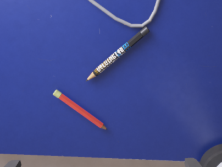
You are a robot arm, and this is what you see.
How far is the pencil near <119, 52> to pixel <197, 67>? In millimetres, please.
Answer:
126 mm.
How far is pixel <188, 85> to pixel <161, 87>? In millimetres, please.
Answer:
44 mm.
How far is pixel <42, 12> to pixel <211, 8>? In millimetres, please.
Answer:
240 mm.
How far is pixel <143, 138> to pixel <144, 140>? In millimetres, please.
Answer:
6 mm.
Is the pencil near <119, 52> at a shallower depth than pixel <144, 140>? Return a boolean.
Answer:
True
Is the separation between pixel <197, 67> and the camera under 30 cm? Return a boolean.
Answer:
False
